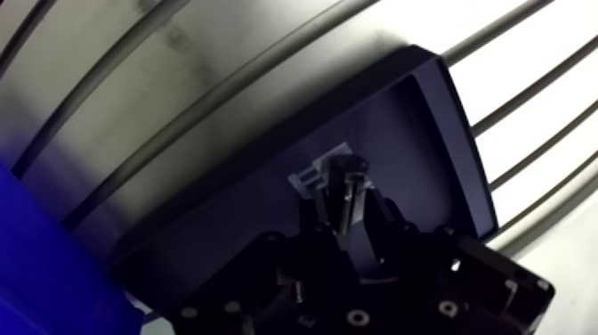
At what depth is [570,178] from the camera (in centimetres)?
21.1

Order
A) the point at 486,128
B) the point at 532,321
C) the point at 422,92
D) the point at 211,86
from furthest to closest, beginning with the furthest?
the point at 486,128, the point at 211,86, the point at 422,92, the point at 532,321

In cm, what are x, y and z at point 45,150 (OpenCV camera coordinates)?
(-14.3, -1.2, 16.6)

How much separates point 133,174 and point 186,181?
0.033 meters

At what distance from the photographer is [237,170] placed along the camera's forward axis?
15.9 cm

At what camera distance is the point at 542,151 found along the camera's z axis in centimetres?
19.5

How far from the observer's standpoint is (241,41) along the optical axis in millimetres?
149

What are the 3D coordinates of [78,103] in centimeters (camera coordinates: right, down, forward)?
(-11.3, -3.7, 15.9)

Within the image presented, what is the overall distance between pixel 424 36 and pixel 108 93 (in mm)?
163

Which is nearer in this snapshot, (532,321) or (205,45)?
(532,321)

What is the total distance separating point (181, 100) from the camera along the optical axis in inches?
6.31

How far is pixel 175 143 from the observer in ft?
0.566

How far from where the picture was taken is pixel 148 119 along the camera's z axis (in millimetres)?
164

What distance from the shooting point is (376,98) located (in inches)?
6.33

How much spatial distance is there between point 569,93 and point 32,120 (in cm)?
34.4

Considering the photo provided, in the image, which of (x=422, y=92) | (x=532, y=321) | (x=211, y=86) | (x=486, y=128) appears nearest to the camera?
(x=532, y=321)

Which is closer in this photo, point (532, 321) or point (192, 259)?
point (532, 321)

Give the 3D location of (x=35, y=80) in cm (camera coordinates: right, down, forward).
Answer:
(-13.7, -4.9, 14.5)

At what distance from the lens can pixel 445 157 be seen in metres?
0.171

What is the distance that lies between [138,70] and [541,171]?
0.271m

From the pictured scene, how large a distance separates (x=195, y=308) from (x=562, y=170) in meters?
0.271

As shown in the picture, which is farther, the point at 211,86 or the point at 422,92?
the point at 211,86

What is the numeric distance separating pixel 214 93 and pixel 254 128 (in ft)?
0.088
